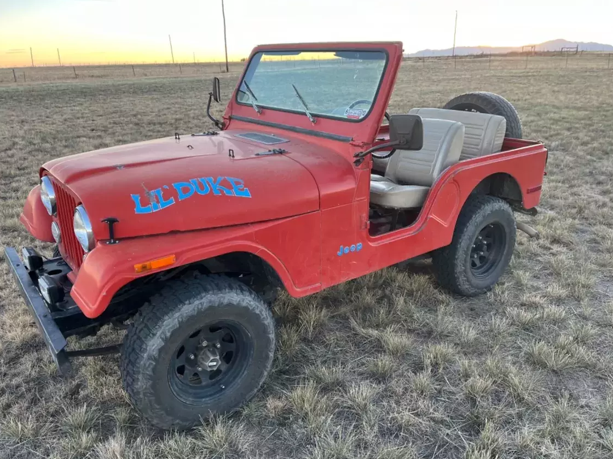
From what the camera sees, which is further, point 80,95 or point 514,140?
point 80,95

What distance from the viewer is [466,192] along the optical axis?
3.49 metres

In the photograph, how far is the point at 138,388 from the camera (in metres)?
2.27

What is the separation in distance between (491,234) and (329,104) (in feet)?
6.03

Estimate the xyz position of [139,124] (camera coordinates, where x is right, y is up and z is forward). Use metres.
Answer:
(-4.36, 2.73, 12.51)

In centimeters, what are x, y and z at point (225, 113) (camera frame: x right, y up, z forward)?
(-66, 95, 393)

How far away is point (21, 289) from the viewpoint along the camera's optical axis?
107 inches

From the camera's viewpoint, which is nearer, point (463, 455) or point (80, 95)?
point (463, 455)

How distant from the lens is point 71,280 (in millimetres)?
2717

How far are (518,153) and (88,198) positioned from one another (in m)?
3.13

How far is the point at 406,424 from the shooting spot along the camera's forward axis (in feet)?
8.49

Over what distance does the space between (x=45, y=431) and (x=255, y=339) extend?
1.20 meters

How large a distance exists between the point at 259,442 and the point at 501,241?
2615 millimetres

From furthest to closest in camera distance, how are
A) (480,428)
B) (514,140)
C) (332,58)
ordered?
1. (514,140)
2. (332,58)
3. (480,428)

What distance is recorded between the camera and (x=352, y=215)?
2.82 m

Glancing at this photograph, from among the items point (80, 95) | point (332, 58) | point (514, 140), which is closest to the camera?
point (332, 58)

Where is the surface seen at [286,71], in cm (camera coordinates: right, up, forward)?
(-14, 114, 348)

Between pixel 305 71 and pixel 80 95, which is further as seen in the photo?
pixel 80 95

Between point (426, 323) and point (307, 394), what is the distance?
4.00ft

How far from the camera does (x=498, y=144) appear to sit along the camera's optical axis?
13.3 feet

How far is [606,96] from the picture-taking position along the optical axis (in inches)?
646

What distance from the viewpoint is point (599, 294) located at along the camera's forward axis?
3914mm

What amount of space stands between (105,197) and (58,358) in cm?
76
